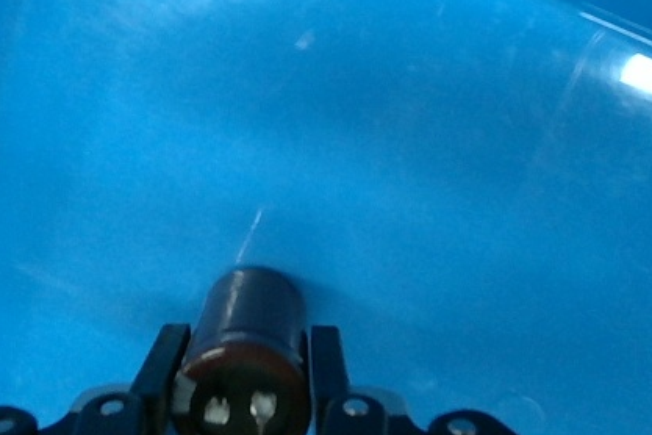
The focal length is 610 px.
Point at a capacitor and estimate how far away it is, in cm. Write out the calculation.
Pixel: (241, 385)
Endpoints: (180, 369), (305, 369)
Apparent span = 305 − 180 = 125 px
True span ≈ 2.7 cm
Distance = focal length × true span ÷ apparent span = 610 × 2.7 ÷ 125 = 13.2 cm
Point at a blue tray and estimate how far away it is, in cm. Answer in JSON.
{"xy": [352, 30], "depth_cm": 15.2}
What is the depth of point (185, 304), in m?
0.176
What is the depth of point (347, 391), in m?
0.126
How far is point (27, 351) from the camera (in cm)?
18.5
